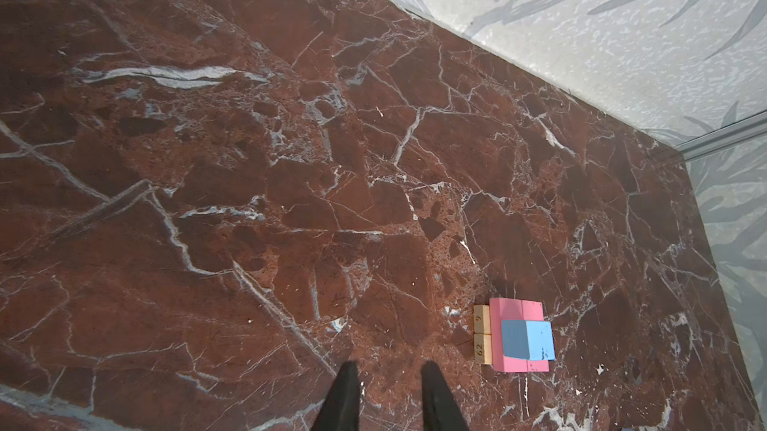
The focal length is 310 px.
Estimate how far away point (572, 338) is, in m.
0.36
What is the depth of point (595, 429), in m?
0.34
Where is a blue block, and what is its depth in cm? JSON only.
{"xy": [528, 337], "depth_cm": 25.4}
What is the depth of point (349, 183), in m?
0.29
